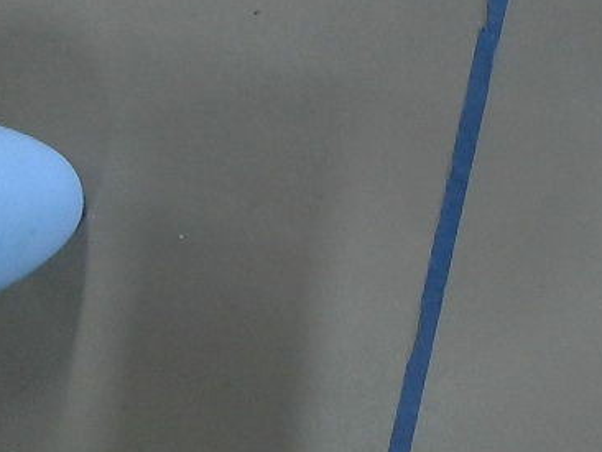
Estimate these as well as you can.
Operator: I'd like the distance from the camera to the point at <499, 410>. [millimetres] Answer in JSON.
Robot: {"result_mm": 360}
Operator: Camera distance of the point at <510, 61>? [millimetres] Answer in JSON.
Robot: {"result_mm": 342}
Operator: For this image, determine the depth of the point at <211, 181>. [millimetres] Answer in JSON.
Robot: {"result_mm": 369}
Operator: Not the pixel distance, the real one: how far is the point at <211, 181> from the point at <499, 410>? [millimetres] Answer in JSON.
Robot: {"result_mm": 174}
